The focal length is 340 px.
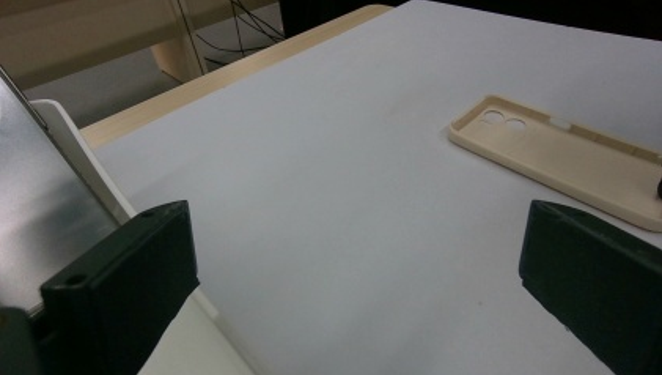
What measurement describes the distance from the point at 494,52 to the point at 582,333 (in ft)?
1.426

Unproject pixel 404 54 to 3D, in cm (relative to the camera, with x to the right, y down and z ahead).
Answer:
(9.7, -17.4, 44.6)

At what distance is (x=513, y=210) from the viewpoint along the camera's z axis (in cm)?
25.0

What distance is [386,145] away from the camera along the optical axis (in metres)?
0.314

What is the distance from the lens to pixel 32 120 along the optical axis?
0.677 feet

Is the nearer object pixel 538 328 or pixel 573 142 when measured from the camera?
pixel 538 328

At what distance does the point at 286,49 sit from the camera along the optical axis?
21.16 inches

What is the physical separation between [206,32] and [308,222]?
2407mm

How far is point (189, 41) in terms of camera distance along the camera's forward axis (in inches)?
62.44

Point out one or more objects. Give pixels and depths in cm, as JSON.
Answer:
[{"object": "stand", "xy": [36, 204], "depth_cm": 20.0}, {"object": "case", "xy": [560, 153], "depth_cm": 28.8}]

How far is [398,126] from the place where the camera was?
13.10 inches

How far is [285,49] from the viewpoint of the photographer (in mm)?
538

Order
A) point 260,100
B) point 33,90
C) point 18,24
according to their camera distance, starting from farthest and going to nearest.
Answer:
point 33,90 > point 18,24 > point 260,100

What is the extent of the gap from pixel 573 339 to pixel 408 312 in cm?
8.7

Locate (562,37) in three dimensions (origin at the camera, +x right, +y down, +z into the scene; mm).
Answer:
(302, -196, 444)

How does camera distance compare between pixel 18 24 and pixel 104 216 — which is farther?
pixel 18 24

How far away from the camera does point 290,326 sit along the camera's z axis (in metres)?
0.196

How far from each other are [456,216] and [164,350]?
0.678 ft
